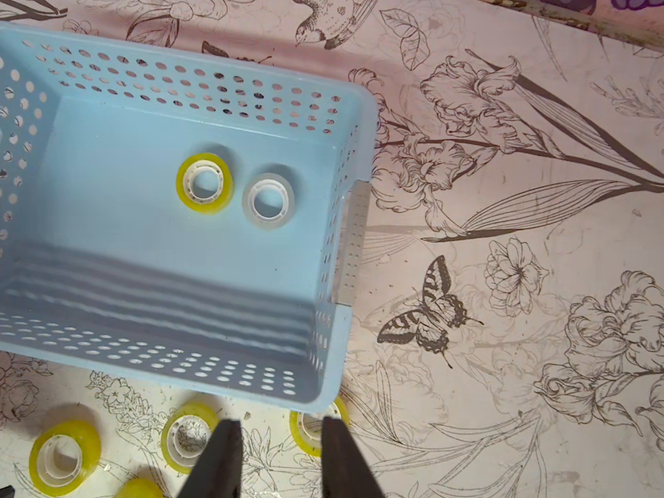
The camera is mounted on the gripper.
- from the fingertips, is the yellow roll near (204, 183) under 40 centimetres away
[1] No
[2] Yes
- 2
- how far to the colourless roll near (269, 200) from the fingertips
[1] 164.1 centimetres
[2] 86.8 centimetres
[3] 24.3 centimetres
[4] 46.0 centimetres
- 3
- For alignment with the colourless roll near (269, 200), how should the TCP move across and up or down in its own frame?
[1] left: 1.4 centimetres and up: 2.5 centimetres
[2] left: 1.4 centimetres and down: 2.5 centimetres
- 2
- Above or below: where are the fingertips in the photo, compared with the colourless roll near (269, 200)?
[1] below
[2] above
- 1
